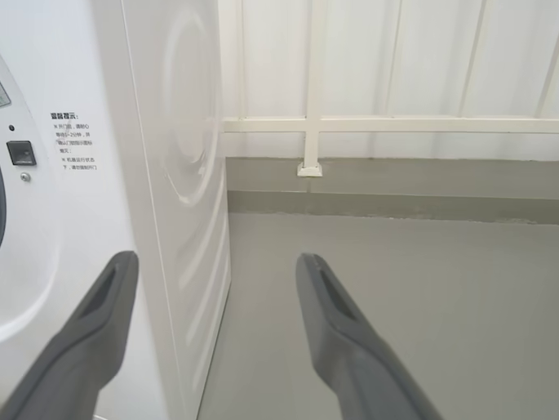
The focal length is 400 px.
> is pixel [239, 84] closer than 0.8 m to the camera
no
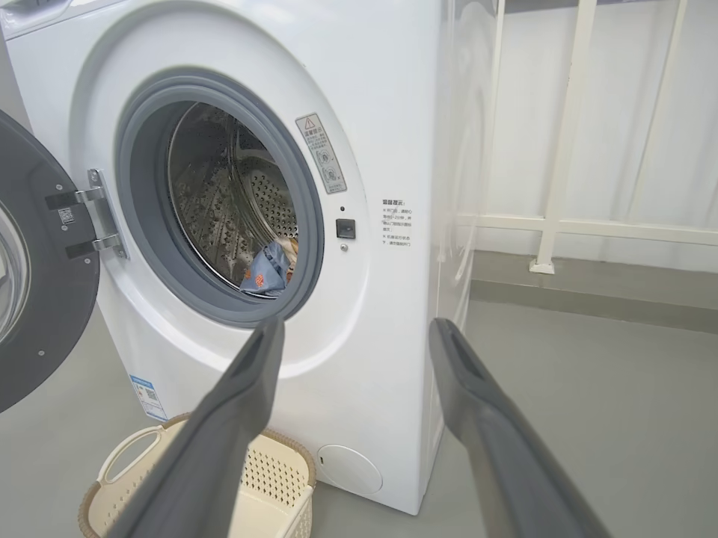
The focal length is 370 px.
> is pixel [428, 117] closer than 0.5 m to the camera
yes
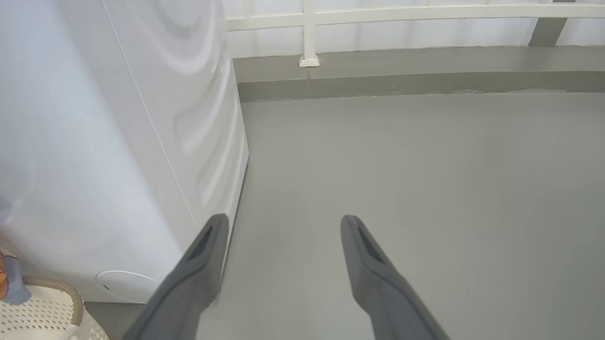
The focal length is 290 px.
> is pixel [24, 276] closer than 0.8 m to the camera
yes
